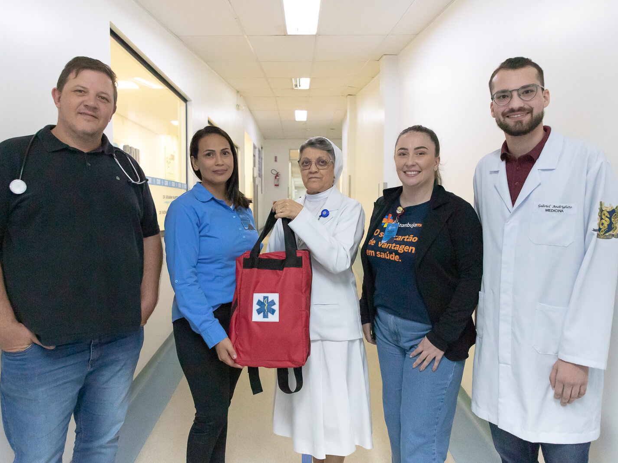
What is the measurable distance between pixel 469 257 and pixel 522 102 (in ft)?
1.77

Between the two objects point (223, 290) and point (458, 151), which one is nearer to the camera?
point (223, 290)

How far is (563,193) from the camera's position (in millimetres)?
1154

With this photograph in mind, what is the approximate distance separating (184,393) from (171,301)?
3.20 feet

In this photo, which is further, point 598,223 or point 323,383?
point 323,383

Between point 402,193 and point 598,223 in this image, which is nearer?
point 598,223

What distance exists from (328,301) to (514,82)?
0.99 m

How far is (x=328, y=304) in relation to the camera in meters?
1.38

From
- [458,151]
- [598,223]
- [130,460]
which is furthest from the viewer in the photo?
[458,151]

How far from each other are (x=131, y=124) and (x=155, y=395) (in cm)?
207

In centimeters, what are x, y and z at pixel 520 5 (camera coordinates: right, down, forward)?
(115, -124, 199)

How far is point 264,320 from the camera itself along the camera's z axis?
1223 millimetres

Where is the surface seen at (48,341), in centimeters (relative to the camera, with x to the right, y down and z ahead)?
(-81, 34, 109)

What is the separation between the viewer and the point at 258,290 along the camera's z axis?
123 cm

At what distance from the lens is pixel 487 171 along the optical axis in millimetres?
1364

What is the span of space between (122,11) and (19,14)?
1335 millimetres

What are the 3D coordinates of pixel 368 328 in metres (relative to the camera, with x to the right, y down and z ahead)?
(0.25, 0.42, 1.54)

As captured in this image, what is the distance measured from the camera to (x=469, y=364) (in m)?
2.51

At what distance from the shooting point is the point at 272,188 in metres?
12.3

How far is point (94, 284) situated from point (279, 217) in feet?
2.18

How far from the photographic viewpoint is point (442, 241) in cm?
130

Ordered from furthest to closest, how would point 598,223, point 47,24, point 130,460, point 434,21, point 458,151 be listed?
point 434,21 > point 458,151 > point 130,460 > point 47,24 > point 598,223

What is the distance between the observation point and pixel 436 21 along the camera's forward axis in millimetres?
3389
